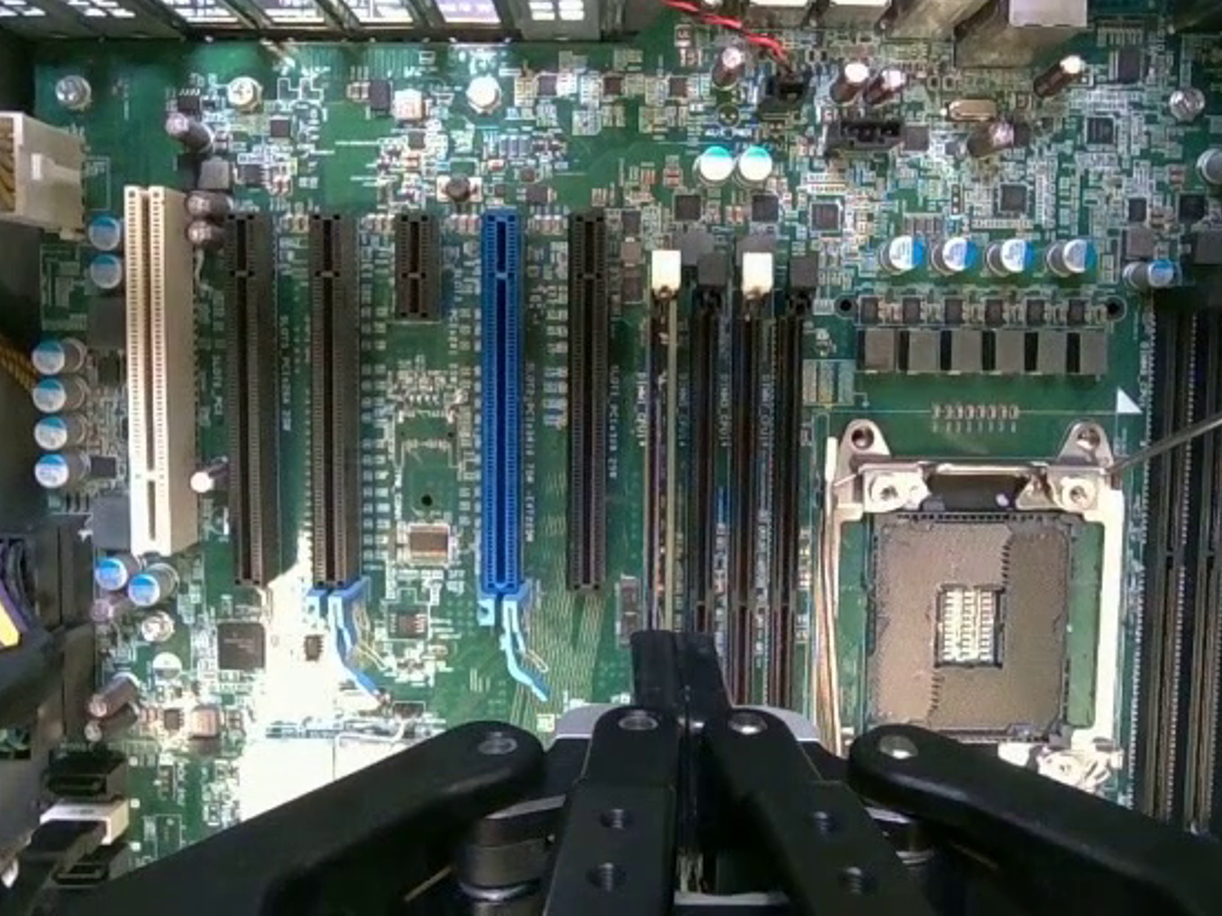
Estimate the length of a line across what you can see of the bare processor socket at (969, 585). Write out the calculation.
Actual size: about 6.6 cm
Opposite edges: (860, 583), (1121, 589)
Apparent size = sqrt((1121 - 860)^2 + (589 - 583)^2) = 261 px
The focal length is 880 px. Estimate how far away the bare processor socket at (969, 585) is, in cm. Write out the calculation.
Depth = focal length * actual size / apparent size = 880 * 6.6 / 261 = 22.3 cm
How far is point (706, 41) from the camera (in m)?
0.210
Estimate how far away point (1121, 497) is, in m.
0.215
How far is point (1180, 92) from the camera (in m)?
0.209
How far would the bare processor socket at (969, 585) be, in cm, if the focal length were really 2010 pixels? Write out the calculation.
Depth = focal length * actual size / apparent size = 2010 * 6.6 / 261 = 50.8 cm
